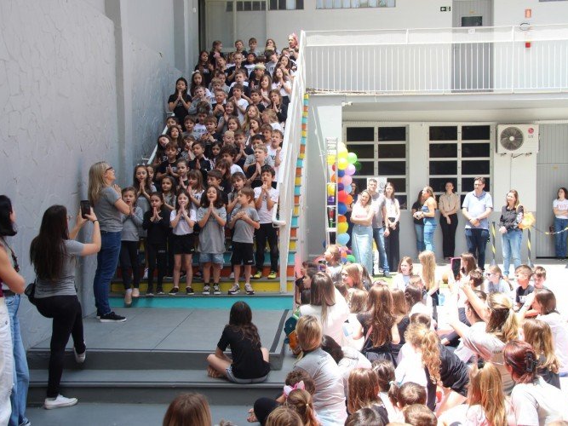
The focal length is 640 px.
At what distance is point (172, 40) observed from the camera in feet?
41.3

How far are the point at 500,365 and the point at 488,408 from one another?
1.16 metres

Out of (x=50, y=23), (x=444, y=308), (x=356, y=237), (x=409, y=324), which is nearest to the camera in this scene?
(x=409, y=324)

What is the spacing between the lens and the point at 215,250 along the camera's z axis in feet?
26.5

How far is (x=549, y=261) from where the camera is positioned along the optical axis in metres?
14.7

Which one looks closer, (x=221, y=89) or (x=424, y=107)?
(x=221, y=89)

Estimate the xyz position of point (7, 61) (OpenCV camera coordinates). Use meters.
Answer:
(-2.65, -1.45, 6.10)

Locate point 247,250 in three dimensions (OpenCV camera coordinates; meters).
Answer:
(-0.47, 0.47, 8.12)

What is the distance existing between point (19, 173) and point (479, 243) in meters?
8.56

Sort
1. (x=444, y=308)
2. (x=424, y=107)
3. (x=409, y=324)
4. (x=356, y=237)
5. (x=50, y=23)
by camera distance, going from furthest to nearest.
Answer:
1. (x=424, y=107)
2. (x=356, y=237)
3. (x=444, y=308)
4. (x=50, y=23)
5. (x=409, y=324)

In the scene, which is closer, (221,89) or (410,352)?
(410,352)

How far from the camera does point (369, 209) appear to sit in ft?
38.4

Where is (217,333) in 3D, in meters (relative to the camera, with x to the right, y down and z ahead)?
(-0.71, 1.29, 6.83)

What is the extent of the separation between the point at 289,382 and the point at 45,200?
3759 millimetres

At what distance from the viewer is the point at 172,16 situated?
41.3 ft

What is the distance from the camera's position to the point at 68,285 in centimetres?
551

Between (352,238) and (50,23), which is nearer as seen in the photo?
(50,23)

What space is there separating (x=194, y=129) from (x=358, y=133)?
19.8 ft

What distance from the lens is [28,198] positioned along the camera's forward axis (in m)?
6.46

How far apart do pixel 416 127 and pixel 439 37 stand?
82.5 inches

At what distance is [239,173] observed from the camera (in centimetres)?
855

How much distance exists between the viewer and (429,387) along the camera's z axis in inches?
201

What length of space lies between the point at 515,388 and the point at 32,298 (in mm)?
3895
